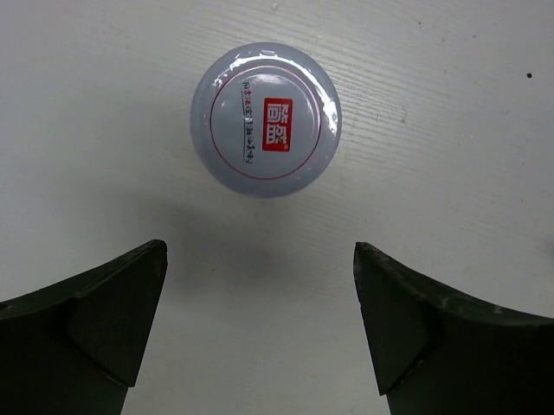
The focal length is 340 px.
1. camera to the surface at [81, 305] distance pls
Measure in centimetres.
8.5 centimetres
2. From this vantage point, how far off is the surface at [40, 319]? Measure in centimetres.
7.1 centimetres
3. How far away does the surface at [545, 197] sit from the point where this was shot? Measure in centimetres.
24.4 centimetres
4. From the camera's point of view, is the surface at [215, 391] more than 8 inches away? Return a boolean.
true
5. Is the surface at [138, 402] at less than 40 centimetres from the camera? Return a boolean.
true
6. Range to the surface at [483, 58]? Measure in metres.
0.219 metres
